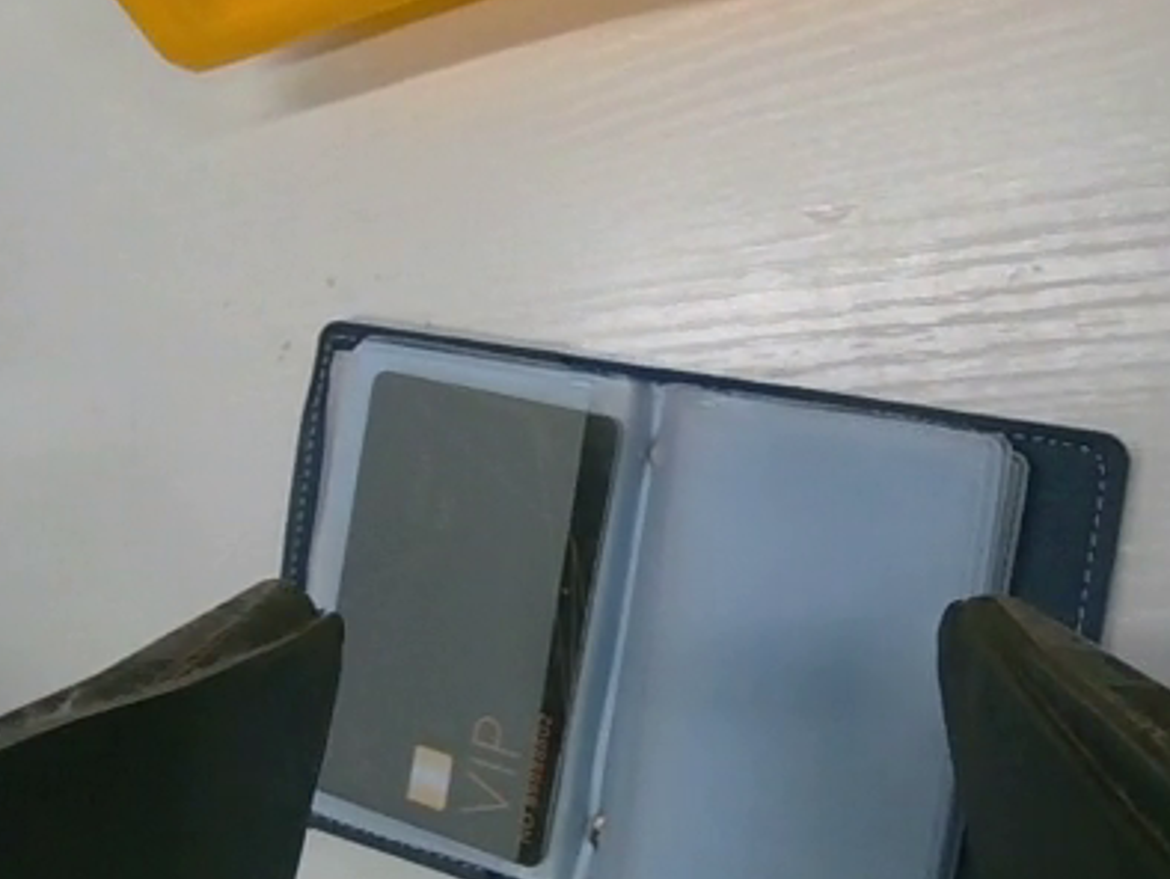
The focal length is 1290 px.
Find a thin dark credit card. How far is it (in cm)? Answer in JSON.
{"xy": [485, 467], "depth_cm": 24.4}
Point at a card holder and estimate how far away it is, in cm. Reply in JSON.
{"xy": [687, 785], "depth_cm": 22.4}
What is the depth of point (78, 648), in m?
0.294
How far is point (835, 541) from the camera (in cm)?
21.5
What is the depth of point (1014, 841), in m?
0.123
